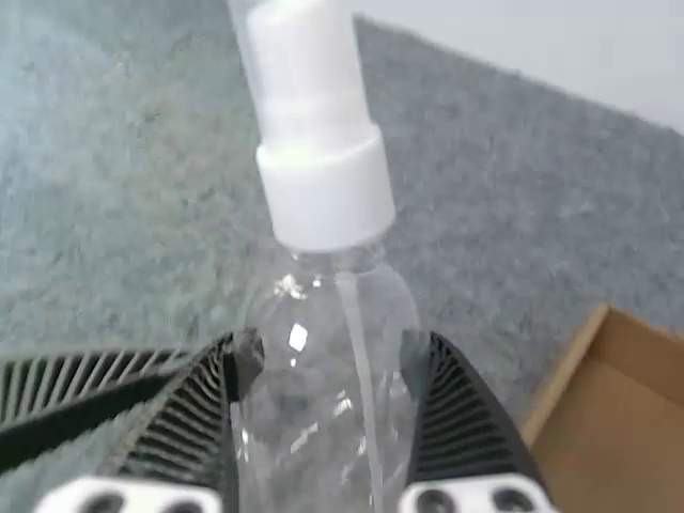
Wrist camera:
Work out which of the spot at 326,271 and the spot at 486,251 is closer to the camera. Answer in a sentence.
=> The spot at 326,271 is in front.
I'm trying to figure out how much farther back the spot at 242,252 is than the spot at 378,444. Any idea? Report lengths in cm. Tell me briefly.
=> Around 26.1 cm deeper.
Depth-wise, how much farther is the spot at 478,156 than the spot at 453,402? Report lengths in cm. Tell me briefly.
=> 34.8 cm more distance.
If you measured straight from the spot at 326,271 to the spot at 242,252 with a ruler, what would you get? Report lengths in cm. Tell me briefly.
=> About 28.6 cm apart.
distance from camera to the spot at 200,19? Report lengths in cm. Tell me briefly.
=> Depth: 55.0 cm.
